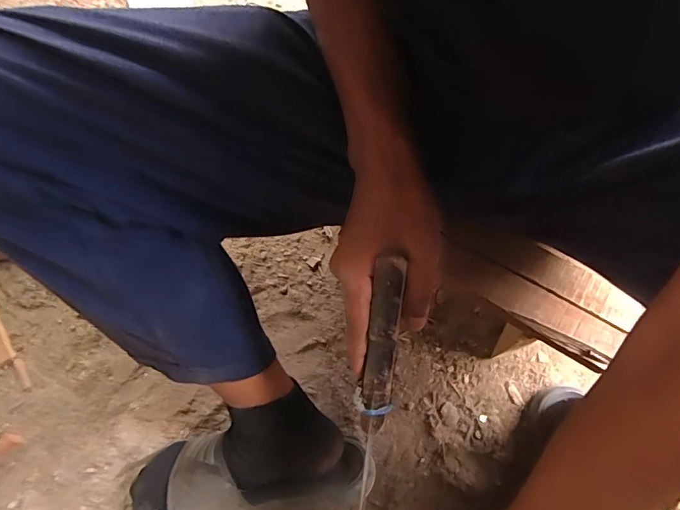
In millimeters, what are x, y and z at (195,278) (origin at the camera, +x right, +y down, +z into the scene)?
(-115, 20, 351)

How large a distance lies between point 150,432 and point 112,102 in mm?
408

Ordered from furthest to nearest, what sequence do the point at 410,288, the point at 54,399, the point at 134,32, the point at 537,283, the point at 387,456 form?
the point at 54,399 → the point at 387,456 → the point at 537,283 → the point at 134,32 → the point at 410,288

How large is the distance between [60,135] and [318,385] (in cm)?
37.8

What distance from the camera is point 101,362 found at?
579 millimetres

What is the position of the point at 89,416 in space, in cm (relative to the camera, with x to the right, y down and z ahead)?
(-32.6, 21.3, 56.0)

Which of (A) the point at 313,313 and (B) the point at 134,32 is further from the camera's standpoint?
(A) the point at 313,313

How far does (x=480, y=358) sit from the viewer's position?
0.54 metres

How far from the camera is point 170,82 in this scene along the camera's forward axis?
32.7 centimetres

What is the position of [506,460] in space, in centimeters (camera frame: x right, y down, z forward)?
(19.5, 24.1, 49.8)

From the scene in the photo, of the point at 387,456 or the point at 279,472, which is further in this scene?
the point at 387,456

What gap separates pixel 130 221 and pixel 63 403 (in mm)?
388

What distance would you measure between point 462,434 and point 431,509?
0.09 metres

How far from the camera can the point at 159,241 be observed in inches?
13.23

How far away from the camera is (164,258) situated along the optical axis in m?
0.34

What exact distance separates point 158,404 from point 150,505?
13.4 cm

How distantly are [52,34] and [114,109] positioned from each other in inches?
2.05

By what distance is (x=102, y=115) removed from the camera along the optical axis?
0.31m

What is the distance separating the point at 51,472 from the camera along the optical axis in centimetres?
52.4

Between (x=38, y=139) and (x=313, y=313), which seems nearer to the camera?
(x=38, y=139)

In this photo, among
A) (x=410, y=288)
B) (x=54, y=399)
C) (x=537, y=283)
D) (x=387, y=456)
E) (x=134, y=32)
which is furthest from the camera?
(x=54, y=399)

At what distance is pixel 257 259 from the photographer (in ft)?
2.00

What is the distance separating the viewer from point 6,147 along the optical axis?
11.27 inches
